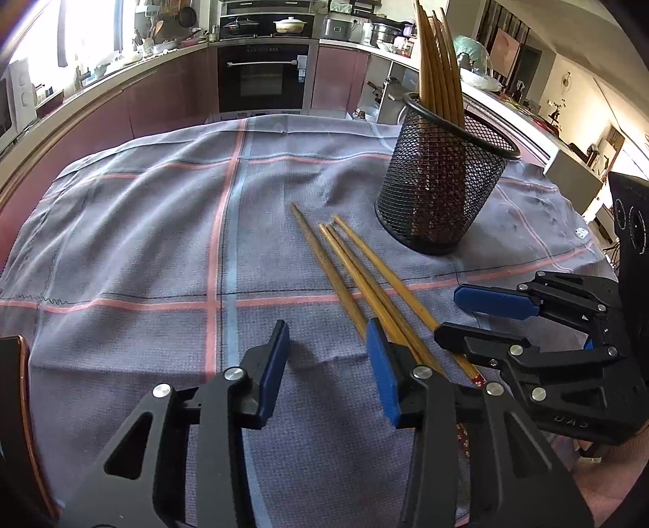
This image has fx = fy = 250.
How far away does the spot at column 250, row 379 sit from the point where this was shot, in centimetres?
Roughly 7.7 centimetres from the viewpoint.

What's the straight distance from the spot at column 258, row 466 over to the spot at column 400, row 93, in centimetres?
Straight line: 176.1 centimetres.

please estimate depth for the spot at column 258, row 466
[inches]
Maybe 3.3 inches.

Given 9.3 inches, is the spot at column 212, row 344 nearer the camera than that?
yes

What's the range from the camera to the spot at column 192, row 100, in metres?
I'd say 1.291 metres.

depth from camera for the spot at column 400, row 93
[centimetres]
128.8 centimetres from the camera.

